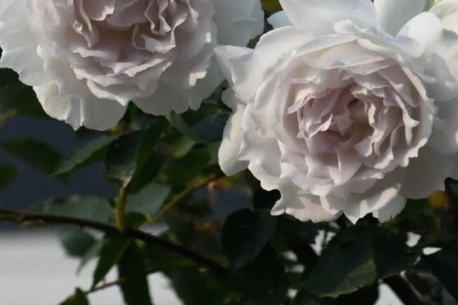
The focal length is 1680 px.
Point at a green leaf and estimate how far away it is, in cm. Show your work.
Location: (358, 261)
Endpoints: (304, 283), (404, 242)
Apparent span = sqrt((404 - 304)**2 + (283 - 242)**2) = 108 px
Actual span ~ 3.5 cm
Distance = focal length * actual span / apparent span = 1680 * 3.5 / 108 = 54.4 cm
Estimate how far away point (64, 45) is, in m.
0.49
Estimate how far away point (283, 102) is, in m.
0.48
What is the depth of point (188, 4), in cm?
48.8
